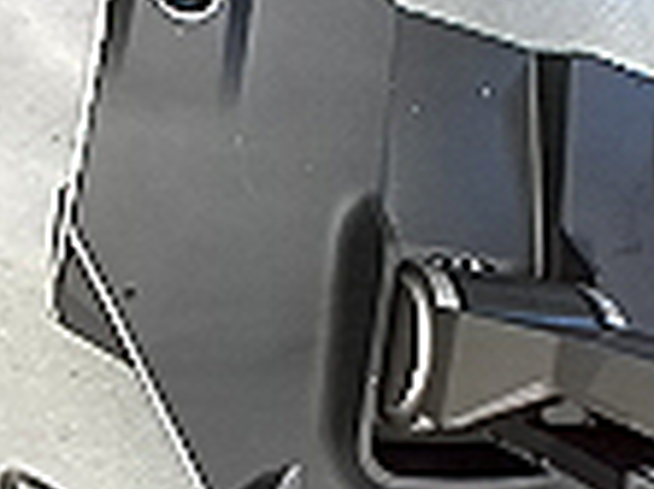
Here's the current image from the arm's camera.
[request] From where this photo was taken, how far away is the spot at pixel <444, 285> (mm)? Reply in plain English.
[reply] The range from the camera to the spot at pixel <444, 285> is 365 millimeters.
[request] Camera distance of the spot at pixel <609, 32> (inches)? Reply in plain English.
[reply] The range from the camera to the spot at pixel <609, 32> is 34.4 inches.
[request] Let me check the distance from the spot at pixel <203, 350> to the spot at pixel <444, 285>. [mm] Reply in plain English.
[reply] Straight-line distance, the spot at pixel <203, 350> to the spot at pixel <444, 285>: 177 millimeters.
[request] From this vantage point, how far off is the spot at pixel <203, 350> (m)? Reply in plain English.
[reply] Along the camera's viewing axis, the spot at pixel <203, 350> is 0.388 meters out.
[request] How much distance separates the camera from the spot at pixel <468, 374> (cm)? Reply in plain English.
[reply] Along the camera's viewing axis, the spot at pixel <468, 374> is 32.5 centimeters out.
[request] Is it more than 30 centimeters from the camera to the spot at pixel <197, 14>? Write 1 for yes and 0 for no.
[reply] 1
